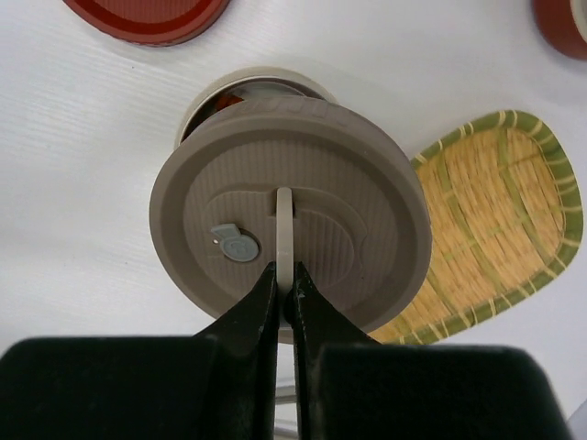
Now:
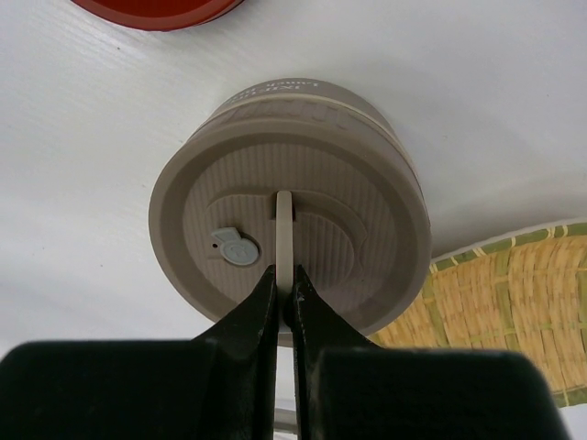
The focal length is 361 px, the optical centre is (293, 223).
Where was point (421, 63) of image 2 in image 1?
[343, 39]
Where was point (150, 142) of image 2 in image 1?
[162, 136]
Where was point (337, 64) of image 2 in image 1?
[288, 50]
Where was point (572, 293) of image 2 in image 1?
[504, 193]
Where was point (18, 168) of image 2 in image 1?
[54, 181]
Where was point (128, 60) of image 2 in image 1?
[141, 74]
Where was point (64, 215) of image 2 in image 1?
[92, 219]
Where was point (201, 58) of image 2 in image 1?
[193, 63]
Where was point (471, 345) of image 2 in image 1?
[447, 263]
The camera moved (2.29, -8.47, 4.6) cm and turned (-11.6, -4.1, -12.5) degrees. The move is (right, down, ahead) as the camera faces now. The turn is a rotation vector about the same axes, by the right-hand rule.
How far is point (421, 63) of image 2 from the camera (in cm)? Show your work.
Same point in image 1: (343, 39)
Lens distortion: small
Without the rotation = (343, 39) rotated by (11.6, 4.1, 12.5) degrees = (432, -48)
Parallax in y = -48 - 63 = -111 px
Pixels from centre = -48 - 223 = -271 px
Depth = (focal length × move down - pixels from centre × move ahead) / parallax = (361 × (-8.47) - (-271) × 4.6) / (-111) = (-3057.67 - (-1246.6)) / (-111) = -1811.07 / (-111) = 16.3 cm
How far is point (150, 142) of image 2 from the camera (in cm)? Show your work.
Same point in image 1: (162, 136)
Lens distortion: small
Without the rotation = (162, 136) rotated by (11.6, 4.1, 12.5) degrees = (212, 31)
Parallax in y = 31 - 142 = -111 px
Pixels from centre = 31 - 223 = -192 px
Depth = (focal length × move down - pixels from centre × move ahead) / parallax = (361 × (-8.47) - (-192) × 4.6) / (-111) = (-3057.67 - (-883.2)) / (-111) = -2174.47 / (-111) = 19.6 cm
